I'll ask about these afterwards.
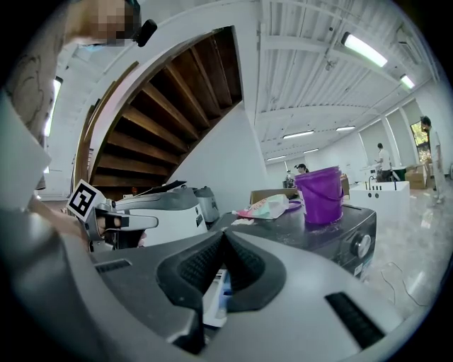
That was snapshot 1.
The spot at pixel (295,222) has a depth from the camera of 0.33 metres.
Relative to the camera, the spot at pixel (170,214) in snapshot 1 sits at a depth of 0.45 metres.
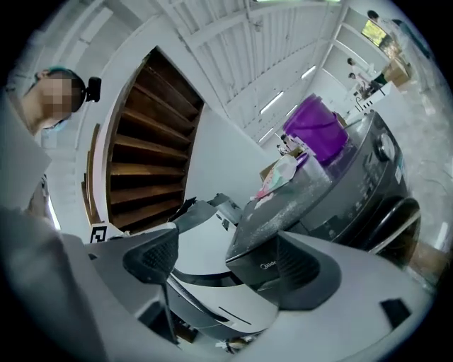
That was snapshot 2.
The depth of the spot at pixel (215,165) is 1.67 metres.
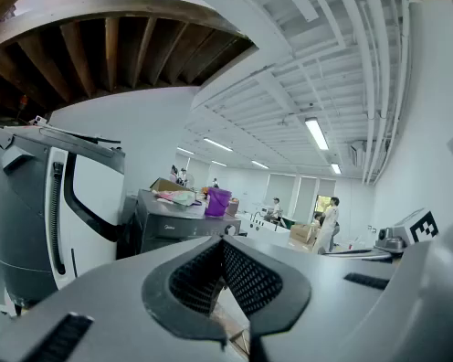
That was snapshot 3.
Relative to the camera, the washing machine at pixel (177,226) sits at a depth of 0.62 metres.
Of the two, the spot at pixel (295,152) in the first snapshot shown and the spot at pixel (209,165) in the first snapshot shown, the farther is the spot at pixel (295,152) in the first snapshot shown.
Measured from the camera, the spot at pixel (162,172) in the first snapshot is 1.65 metres away.
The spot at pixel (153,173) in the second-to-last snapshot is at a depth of 1.17 metres.
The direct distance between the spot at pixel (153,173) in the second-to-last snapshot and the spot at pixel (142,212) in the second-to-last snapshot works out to 0.53 metres.
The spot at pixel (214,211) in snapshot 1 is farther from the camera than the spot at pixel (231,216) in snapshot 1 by 0.68 metres.
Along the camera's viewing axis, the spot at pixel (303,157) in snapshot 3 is 3.84 metres out.
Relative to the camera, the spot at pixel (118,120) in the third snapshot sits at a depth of 1.31 metres.
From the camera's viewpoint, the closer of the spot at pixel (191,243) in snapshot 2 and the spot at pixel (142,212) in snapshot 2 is the spot at pixel (191,243) in snapshot 2.
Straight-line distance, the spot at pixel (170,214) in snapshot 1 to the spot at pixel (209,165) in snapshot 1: 1.28 metres.
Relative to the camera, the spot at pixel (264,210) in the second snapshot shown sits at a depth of 0.35 metres.
